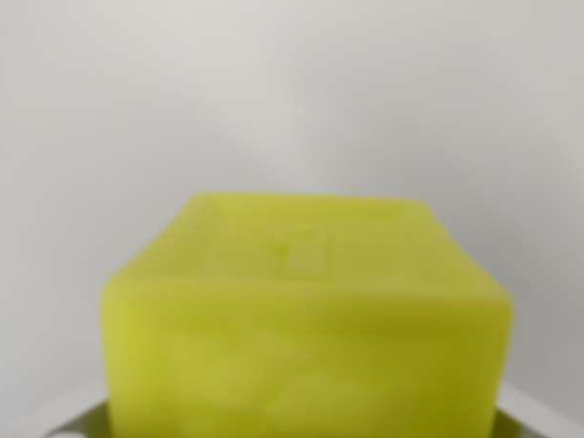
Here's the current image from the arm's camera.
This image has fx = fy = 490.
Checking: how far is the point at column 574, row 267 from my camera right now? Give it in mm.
307 millimetres or so.

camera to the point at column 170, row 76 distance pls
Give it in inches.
That's 11.0 inches.

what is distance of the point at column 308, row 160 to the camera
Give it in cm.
Close to 29.1 centimetres.

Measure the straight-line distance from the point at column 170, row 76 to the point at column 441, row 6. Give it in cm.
15.4 centimetres

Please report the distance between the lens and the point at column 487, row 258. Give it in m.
Around 0.306 metres.

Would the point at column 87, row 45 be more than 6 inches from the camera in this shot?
Yes.

